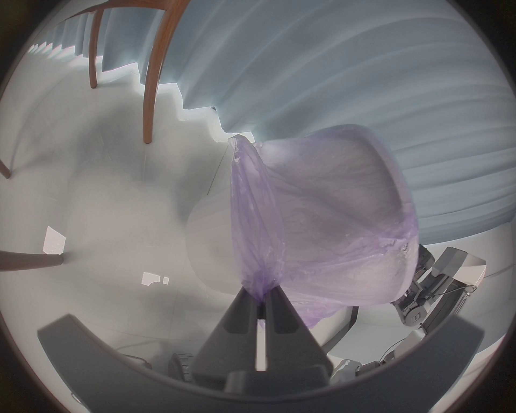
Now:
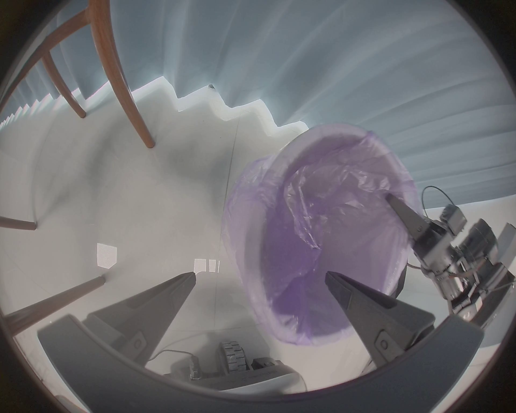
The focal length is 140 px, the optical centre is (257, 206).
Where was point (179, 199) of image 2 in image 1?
[159, 199]
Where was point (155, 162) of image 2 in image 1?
[146, 158]
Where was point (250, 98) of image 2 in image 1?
[244, 128]
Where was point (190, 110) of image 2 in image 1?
[190, 122]
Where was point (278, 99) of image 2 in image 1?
[266, 136]
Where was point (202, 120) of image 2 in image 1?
[198, 135]
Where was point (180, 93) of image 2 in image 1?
[186, 105]
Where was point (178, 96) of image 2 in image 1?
[184, 106]
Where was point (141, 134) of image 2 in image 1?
[144, 128]
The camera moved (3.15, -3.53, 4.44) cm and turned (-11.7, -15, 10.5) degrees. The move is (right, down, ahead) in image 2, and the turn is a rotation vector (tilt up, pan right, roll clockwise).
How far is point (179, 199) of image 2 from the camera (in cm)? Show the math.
Match in image 1: (159, 199)
Lens distortion: too large to triangulate
Estimated depth: about 36.9 cm
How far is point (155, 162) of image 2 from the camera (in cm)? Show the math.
Match in image 1: (146, 158)
Lens distortion: too large to triangulate
Estimated depth: about 34.8 cm
